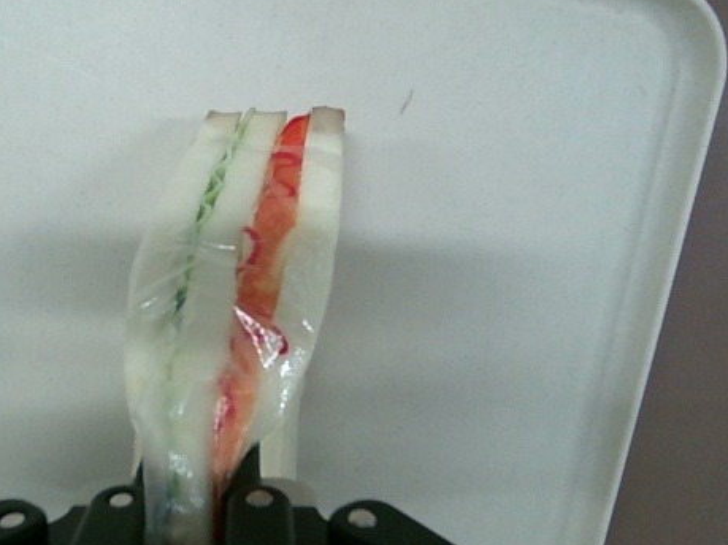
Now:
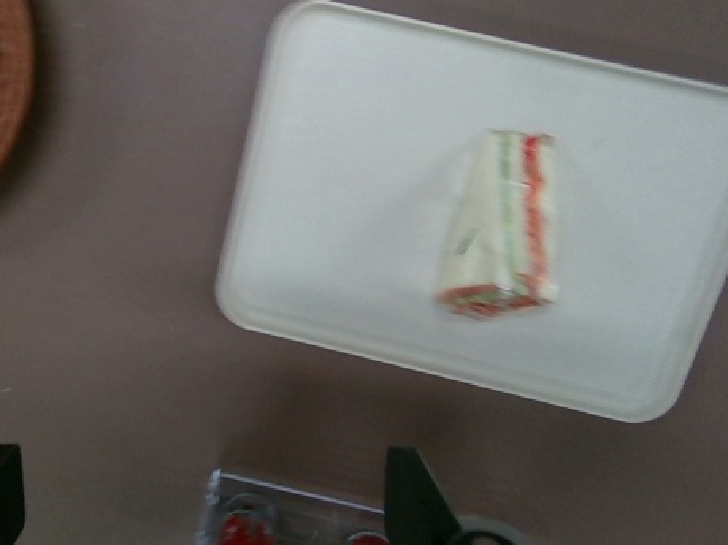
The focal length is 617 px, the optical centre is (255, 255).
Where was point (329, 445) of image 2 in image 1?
out of view
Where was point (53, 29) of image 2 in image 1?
out of view
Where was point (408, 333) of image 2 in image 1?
out of view
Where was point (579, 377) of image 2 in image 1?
out of view
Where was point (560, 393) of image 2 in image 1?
out of view
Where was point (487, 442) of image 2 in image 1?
out of view
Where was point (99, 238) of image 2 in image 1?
out of view
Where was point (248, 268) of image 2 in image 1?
out of view
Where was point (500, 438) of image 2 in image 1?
out of view
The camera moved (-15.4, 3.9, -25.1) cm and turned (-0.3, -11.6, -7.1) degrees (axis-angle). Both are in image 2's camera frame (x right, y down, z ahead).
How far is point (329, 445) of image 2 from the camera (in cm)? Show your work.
Same point in image 1: out of view, so can't triangulate
Depth by eye ≈ 53.3 cm
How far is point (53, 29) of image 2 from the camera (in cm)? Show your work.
Same point in image 1: out of view, so can't triangulate
Depth by eye ≈ 49.3 cm
